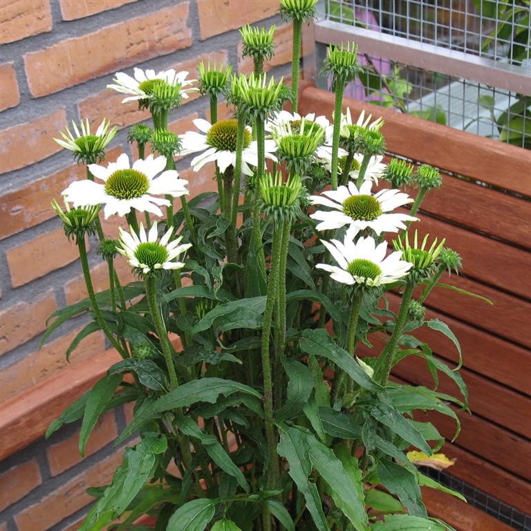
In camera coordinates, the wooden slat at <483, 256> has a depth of 1390 millimetres.
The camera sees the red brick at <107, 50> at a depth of 1349 millimetres.
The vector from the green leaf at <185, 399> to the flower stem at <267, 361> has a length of 75 millimetres.
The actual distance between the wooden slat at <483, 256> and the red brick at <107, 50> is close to 484 millimetres.
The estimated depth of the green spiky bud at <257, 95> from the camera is 945 millimetres.
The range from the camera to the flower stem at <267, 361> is 1013 millimetres.
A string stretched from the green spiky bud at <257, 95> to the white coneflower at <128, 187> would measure 137 millimetres.
